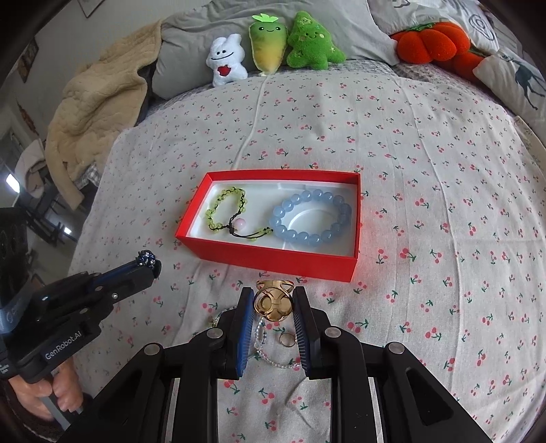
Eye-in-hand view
Which of the two, the point at <427, 255> or the point at <147, 269>, is further from the camera? Return JSON.
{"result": "point at <427, 255>"}
Give me the depth of the point at <259, 236>. (Unit: millimetres) Return JSON.
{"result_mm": 198}
Which is closest to the camera between the point at <391, 336> and the point at <436, 211>? Return JSON.
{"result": "point at <391, 336>"}
